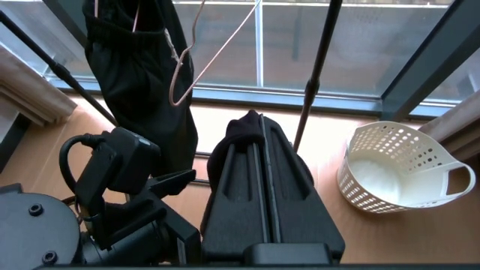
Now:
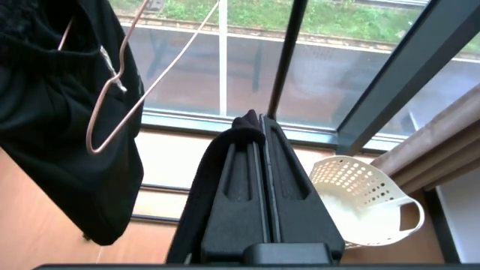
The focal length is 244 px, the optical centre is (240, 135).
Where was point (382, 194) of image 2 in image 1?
[429, 160]
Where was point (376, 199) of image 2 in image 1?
[422, 165]
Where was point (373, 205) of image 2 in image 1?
[418, 171]
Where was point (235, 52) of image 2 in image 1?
[272, 22]
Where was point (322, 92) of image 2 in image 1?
[366, 58]
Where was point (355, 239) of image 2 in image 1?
[397, 202]
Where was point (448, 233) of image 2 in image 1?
out of view
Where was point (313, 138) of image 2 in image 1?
[356, 106]
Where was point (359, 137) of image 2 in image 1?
[405, 104]
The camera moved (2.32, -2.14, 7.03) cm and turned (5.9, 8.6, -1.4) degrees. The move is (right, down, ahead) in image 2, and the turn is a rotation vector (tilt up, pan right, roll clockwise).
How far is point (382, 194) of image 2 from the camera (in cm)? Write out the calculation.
Same point in image 1: (429, 160)
Lens distortion: small
With the camera's turn undone = (429, 160) rotated by (-5.9, -8.6, 1.4) degrees = (378, 186)
Shift in y = 186 − 194 = -8 px, too small to triangulate
Estimated depth ≈ 107.0 cm
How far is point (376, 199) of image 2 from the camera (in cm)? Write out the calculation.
Same point in image 1: (422, 165)
Lens distortion: small
With the camera's turn undone = (422, 165) rotated by (-5.9, -8.6, 1.4) degrees = (372, 191)
Shift in y = 191 − 199 = -8 px, too small to triangulate
Estimated depth ≈ 110.2 cm
